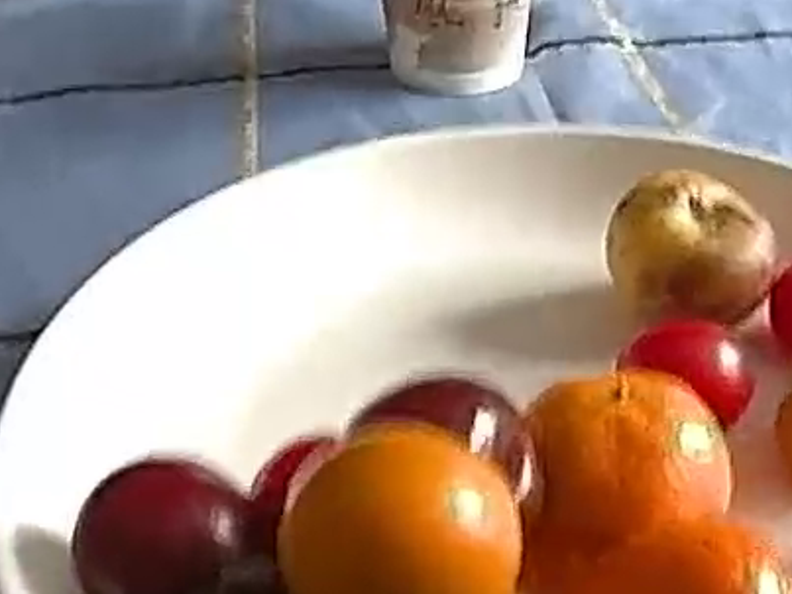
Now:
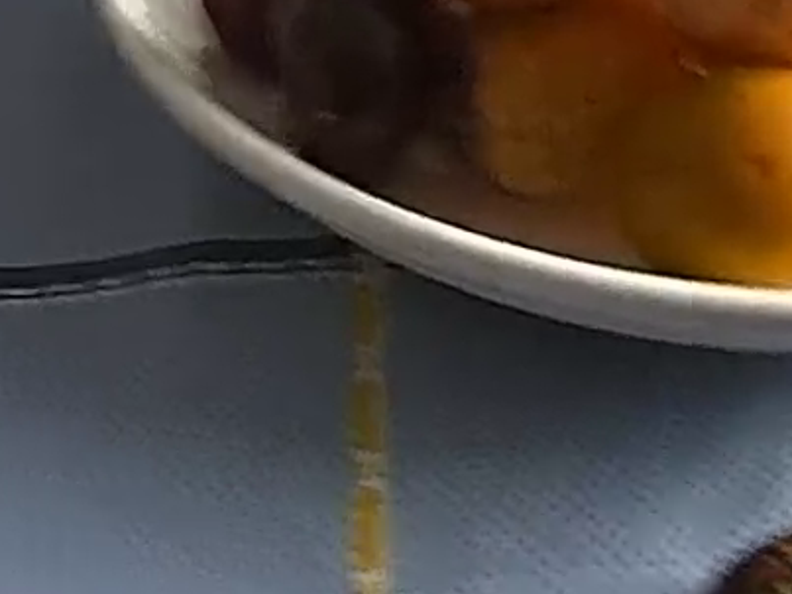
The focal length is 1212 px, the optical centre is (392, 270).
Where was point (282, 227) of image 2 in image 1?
out of view
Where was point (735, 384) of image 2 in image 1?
out of view
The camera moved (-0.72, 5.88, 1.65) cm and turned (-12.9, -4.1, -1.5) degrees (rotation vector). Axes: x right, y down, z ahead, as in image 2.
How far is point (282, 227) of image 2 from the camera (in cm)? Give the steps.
In image 1: out of view, so can't triangulate
Estimated depth ≈ 22.1 cm
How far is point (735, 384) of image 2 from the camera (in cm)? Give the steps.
In image 1: out of view, so can't triangulate
Estimated depth ≈ 19.1 cm
